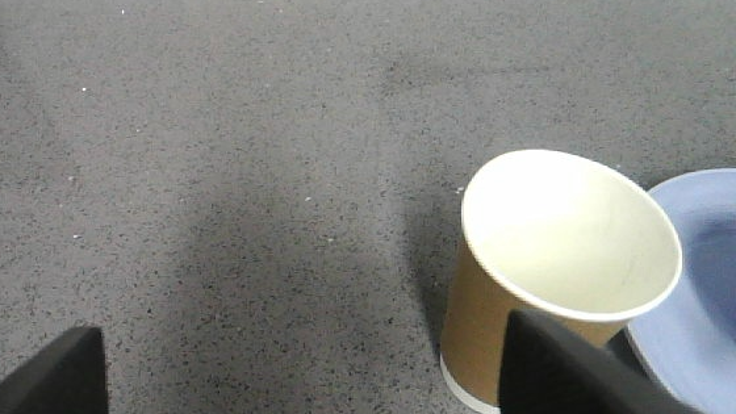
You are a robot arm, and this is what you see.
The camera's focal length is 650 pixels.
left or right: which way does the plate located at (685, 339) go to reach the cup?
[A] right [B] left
B
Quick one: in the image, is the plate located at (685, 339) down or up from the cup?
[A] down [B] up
A
